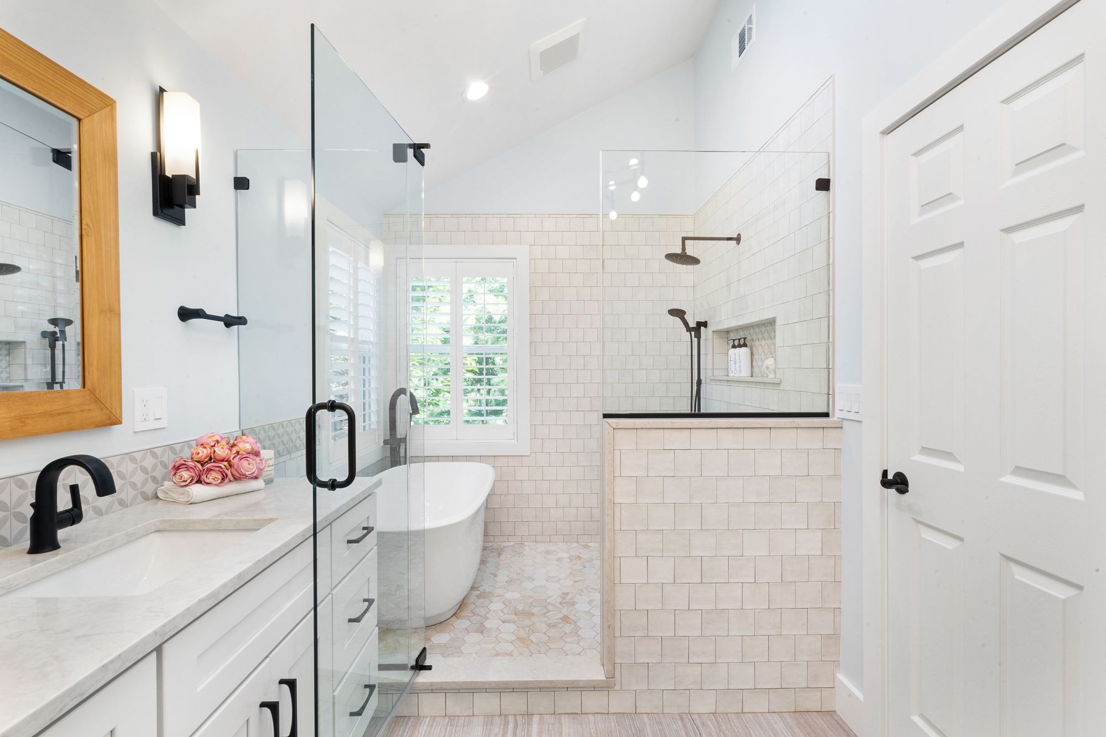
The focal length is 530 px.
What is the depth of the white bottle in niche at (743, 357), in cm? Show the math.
Edges: (742, 337), (741, 376)
Physical size ≈ 16.0 cm
Apparent size = √((742 - 741)² + (376 - 337)²) = 39 px
Depth = focal length · physical size / apparent size = 530 · 16.0 / 39 = 217.4 cm
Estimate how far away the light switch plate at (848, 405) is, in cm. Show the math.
Edges: (848, 384), (848, 419)
Physical size ≈ 12.8 cm
Apparent size = 419 - 384 = 35 px
Depth = focal length · physical size / apparent size = 530 · 12.8 / 35 = 193.8 cm
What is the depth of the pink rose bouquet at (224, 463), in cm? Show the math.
Edges: (169, 469), (267, 464)
Physical size ≈ 30.7 cm
Apparent size = √((267 - 169)² + (469 - 464)²) = 98 px
Depth = focal length · physical size / apparent size = 530 · 30.7 / 98 = 166.0 cm
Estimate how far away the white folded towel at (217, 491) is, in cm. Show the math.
Edges: (156, 492), (263, 488)
Physical size ≈ 31.4 cm
Apparent size = √((263 - 156)² + (492 - 488)²) = 107 px
Depth = focal length · physical size / apparent size = 530 · 31.4 / 107 = 155.5 cm
